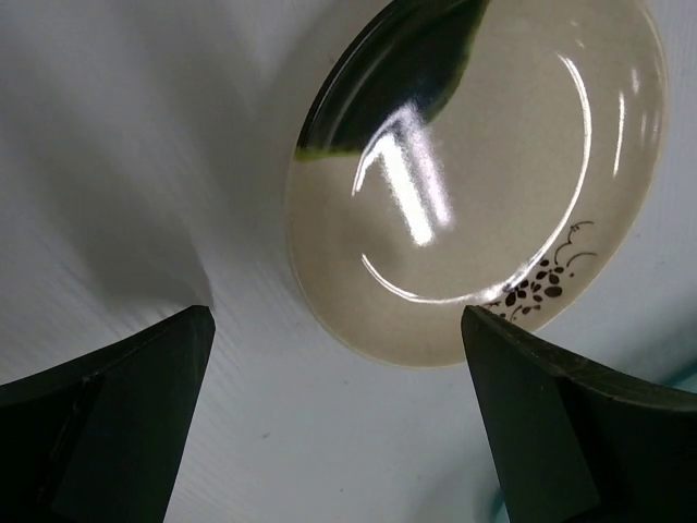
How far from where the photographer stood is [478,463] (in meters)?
0.269

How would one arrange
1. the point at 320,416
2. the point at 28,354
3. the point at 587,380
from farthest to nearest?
the point at 320,416
the point at 28,354
the point at 587,380

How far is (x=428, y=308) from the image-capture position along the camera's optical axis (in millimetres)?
189

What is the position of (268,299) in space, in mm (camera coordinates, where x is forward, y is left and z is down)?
(160, 31, 12)

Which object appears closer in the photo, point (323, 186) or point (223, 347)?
point (323, 186)

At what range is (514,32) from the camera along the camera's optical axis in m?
0.140

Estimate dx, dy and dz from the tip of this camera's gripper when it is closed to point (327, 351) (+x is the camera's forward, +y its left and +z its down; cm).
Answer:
(3.3, 0.5, 2.0)

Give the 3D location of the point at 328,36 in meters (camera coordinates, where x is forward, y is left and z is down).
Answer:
(0.123, 0.007, -0.067)

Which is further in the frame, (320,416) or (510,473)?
(320,416)

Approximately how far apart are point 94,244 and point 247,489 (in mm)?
145

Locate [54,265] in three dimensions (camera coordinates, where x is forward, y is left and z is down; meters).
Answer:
(0.130, 0.092, -0.001)

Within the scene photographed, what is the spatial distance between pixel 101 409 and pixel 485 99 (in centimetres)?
14.5

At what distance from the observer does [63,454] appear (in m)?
0.075

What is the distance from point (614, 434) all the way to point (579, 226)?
145mm

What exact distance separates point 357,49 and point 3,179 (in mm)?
102

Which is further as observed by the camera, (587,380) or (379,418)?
(379,418)

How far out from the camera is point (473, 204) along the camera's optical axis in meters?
0.169

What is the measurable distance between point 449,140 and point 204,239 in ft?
0.301

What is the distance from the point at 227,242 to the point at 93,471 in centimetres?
7.9

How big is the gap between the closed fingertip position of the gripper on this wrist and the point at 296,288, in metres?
0.022

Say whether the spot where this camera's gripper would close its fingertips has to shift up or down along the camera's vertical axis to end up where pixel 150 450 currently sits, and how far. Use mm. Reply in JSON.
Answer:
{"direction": "down", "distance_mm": 30}

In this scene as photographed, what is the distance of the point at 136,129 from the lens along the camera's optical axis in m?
0.119

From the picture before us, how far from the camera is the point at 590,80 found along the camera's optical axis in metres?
0.158

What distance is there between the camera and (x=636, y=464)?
2.36 inches

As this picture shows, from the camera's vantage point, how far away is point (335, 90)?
115 millimetres

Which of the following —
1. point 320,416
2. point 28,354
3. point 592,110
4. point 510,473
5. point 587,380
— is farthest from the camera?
point 320,416

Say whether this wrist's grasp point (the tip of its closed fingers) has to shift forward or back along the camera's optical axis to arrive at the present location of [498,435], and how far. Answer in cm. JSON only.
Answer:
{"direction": "back", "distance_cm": 3.3}
